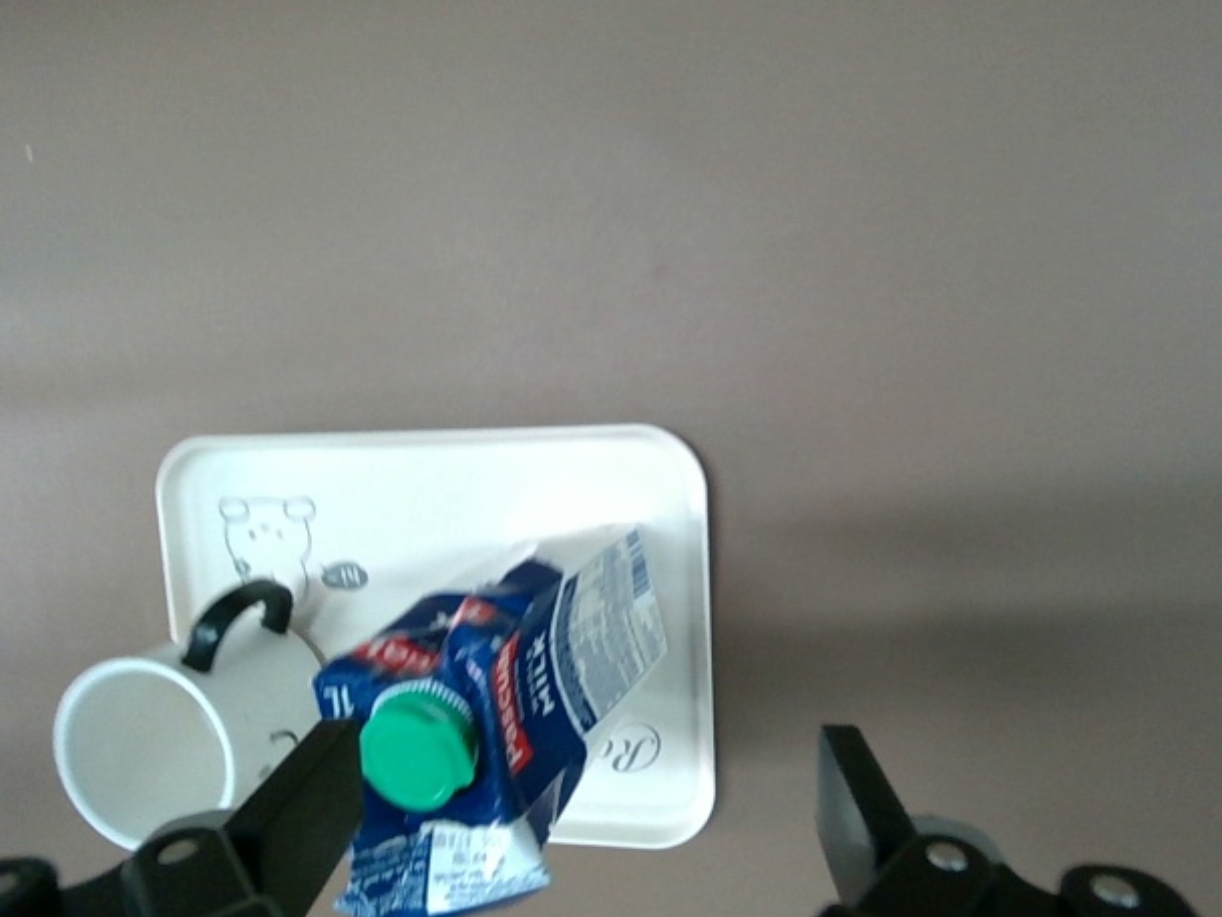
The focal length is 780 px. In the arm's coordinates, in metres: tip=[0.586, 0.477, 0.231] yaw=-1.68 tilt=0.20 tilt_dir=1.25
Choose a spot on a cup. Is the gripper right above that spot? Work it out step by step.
Cup: pixel (167, 735)
Going straight down, the gripper lands at: (713, 546)
Offset right in the image ≈ -0.290 m
Offset up in the image ≈ -0.100 m
Image right, in the arm's axes = (cos(yaw), sin(yaw)) = (cos(-1.68), sin(-1.68)) = (-0.109, -0.994)
Image up, in the arm's axes = (-sin(yaw), cos(yaw)) = (0.994, -0.109)
Move = offset right · image right + offset up · image up = -0.290 · (-0.109, -0.994) + (-0.100) · (0.994, -0.109) = (-0.068, 0.299) m
New position = tip + move = (0.586, 0.477) + (-0.068, 0.299) = (0.518, 0.776) m
Distance to move = √((-0.068)² + 0.299²) = 0.307 m
Lined up (within 0.02 m)? 0.307 ≥ 0.02, so no
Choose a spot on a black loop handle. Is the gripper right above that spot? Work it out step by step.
Black loop handle: pixel (262, 590)
Going straight down, the gripper lands at: (713, 546)
Offset right in the image ≈ -0.223 m
Offset up in the image ≈ -0.018 m
Image right, in the arm's axes = (cos(yaw), sin(yaw)) = (cos(-1.68), sin(-1.68)) = (-0.109, -0.994)
Image up, in the arm's axes = (-sin(yaw), cos(yaw)) = (0.994, -0.109)
Move = offset right · image right + offset up · image up = -0.223 · (-0.109, -0.994) + (-0.018) · (0.994, -0.109) = (0.006, 0.224) m
New position = tip + move = (0.586, 0.477) + (0.006, 0.224) = (0.592, 0.701) m
Distance to move = √(0.006² + 0.224²) = 0.224 m
Lined up (within 0.02 m)? 0.224 ≥ 0.02, so no
